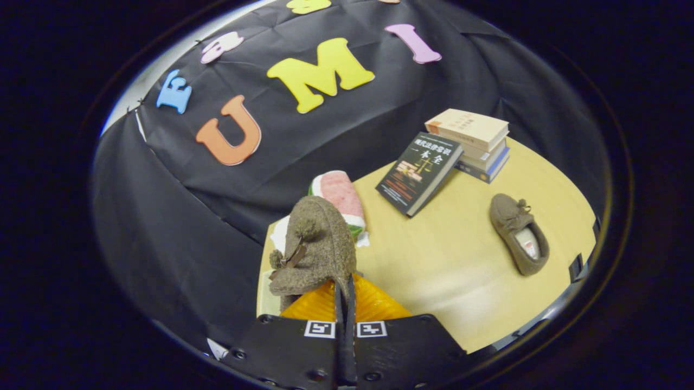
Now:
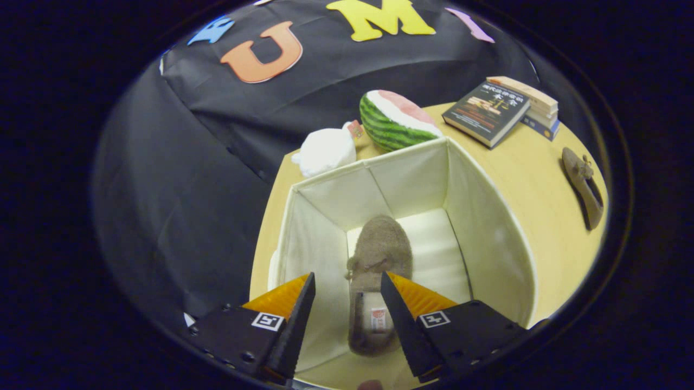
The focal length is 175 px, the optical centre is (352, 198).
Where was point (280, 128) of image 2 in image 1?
[261, 203]
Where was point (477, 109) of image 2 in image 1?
[402, 178]
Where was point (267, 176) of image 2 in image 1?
[259, 238]
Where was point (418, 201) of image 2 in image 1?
hidden
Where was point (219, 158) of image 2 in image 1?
[218, 226]
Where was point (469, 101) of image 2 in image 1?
[398, 167]
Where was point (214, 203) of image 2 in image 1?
[222, 262]
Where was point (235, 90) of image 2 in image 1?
[217, 171]
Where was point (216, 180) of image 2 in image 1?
[219, 244]
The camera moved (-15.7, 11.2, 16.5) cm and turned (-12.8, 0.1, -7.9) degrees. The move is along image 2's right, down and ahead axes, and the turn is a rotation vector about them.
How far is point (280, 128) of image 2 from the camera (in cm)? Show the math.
In image 1: (261, 203)
Lens distortion: too large to triangulate
Depth by eye ≈ 62.7 cm
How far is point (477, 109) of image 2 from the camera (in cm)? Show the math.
In image 1: (402, 178)
Lens distortion: too large to triangulate
Depth by eye ≈ 31.4 cm
